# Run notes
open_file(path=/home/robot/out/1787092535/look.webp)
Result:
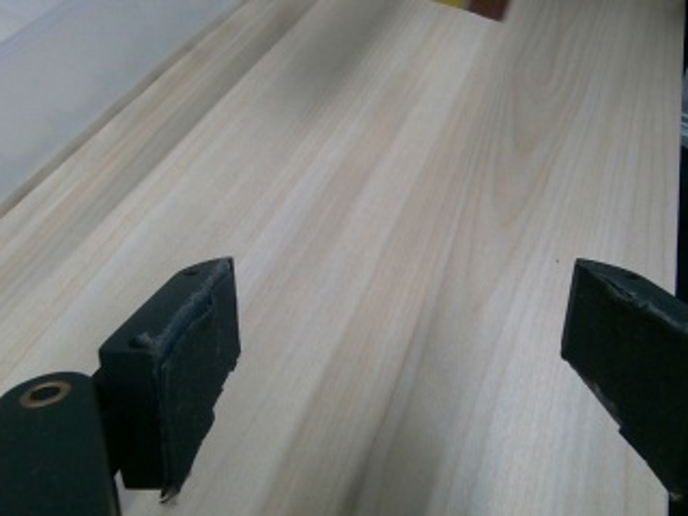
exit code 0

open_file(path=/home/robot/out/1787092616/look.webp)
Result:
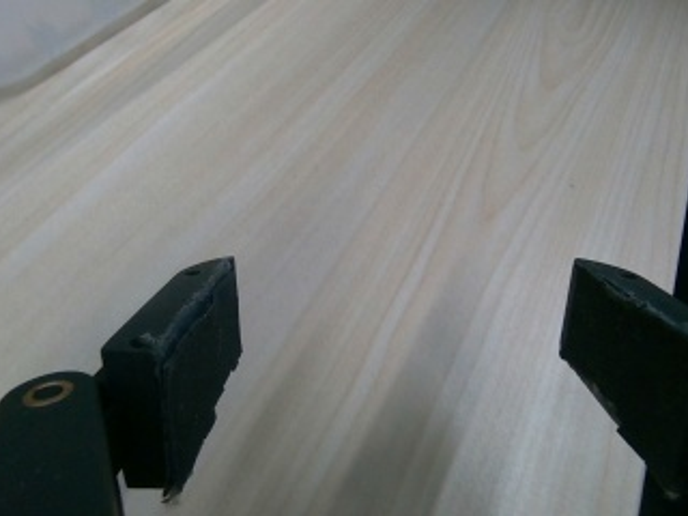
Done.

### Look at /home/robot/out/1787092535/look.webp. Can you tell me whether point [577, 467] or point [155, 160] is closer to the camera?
Point [577, 467]

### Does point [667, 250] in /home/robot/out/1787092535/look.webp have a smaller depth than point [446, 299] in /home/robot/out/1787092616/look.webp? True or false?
False

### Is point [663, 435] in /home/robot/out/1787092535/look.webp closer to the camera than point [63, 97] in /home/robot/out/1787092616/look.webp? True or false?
True

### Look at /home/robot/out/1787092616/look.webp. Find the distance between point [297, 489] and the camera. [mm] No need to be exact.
116mm

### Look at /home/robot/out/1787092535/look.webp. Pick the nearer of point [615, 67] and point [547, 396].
Point [547, 396]

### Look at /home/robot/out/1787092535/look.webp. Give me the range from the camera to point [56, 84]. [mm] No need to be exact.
158mm

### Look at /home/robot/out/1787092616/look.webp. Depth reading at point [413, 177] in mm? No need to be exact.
170mm

